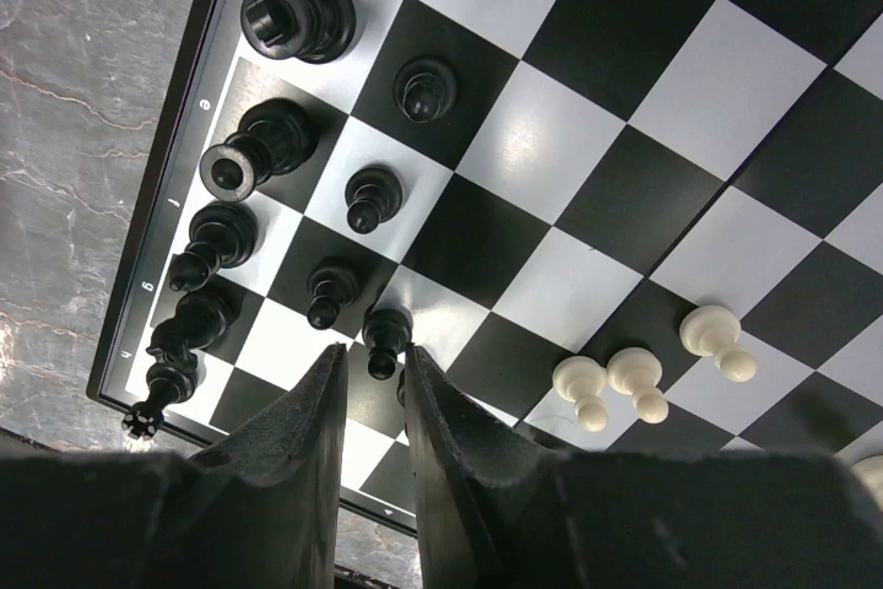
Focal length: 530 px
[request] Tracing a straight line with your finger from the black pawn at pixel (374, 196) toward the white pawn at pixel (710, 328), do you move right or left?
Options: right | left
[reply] right
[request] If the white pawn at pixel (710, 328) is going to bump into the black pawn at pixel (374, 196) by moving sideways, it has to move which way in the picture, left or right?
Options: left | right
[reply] left
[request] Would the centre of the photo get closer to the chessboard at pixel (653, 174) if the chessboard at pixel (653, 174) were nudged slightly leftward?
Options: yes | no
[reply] yes
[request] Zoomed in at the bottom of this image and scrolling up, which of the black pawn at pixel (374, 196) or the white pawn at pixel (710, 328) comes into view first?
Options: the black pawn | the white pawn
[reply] the white pawn
